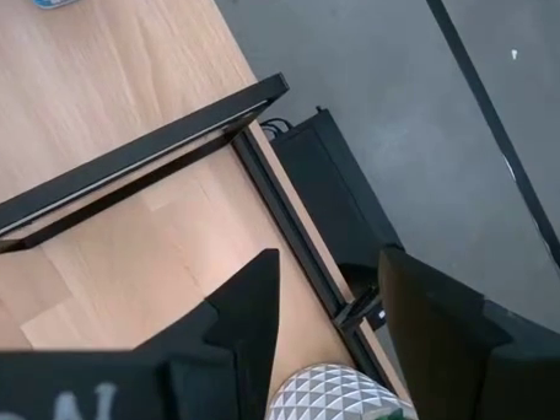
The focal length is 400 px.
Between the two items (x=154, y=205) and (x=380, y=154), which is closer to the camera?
(x=154, y=205)

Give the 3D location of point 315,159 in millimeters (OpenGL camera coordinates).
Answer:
(87, 126, -987)

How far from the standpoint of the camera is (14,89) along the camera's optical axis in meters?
0.213

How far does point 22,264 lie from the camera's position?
339 millimetres

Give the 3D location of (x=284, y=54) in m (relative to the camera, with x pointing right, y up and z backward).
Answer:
(0.015, 0.507, -1.295)

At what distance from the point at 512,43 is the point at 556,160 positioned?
1.734 ft

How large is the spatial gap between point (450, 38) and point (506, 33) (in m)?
0.303

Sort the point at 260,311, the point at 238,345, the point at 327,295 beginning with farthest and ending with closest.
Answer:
1. the point at 327,295
2. the point at 260,311
3. the point at 238,345

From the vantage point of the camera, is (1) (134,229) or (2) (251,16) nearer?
(1) (134,229)

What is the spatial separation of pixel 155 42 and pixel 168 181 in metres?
0.164

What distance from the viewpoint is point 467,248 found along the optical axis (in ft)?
4.888

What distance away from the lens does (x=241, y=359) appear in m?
0.070

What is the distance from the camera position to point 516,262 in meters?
1.562

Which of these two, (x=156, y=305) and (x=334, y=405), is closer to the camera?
(x=334, y=405)

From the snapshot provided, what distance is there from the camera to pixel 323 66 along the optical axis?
1339mm

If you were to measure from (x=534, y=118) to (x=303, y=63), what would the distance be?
1047mm

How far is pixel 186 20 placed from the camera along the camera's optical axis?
0.244 m

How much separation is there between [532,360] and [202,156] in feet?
1.185

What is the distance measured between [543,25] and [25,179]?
6.919 feet

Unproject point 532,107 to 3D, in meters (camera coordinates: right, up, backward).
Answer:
(1.061, 0.431, -1.636)

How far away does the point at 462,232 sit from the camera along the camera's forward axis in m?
1.485

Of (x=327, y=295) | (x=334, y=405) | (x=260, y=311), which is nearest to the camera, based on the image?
(x=260, y=311)

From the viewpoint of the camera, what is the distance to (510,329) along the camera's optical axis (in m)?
0.067
